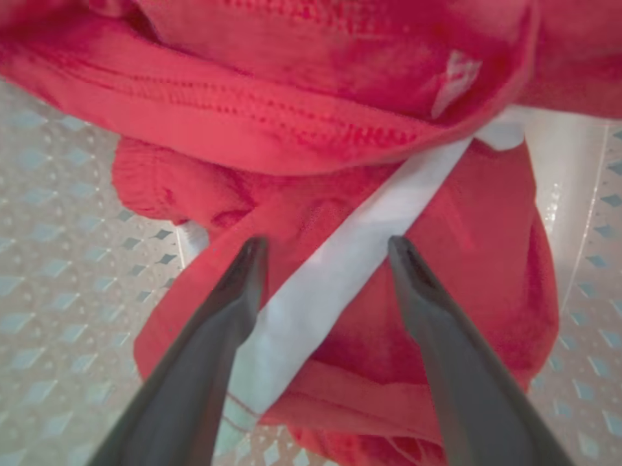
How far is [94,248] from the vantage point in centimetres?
14.2

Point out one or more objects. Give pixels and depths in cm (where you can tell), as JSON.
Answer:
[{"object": "clothing", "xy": [311, 116]}, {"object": "basket", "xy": [20, 259], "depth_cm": 11.6}]

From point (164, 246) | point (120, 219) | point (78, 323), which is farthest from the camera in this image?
point (164, 246)

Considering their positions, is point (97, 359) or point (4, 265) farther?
point (97, 359)

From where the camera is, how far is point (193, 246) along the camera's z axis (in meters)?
0.177

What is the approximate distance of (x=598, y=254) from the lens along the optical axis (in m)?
0.106

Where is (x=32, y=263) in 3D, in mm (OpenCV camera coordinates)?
(-100, 11, 119)

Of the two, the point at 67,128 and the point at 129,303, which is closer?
the point at 67,128

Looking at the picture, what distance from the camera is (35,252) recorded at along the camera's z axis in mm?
120

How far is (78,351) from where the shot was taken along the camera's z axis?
130 millimetres

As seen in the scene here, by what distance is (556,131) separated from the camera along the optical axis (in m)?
0.119

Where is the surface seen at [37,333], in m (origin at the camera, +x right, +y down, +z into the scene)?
(-0.099, 0.036, 0.119)

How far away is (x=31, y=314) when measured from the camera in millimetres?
118

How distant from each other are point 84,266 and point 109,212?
26 millimetres

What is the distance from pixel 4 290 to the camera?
0.111m

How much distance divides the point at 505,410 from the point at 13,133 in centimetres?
16.2

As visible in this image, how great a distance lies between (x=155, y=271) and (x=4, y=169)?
0.251ft
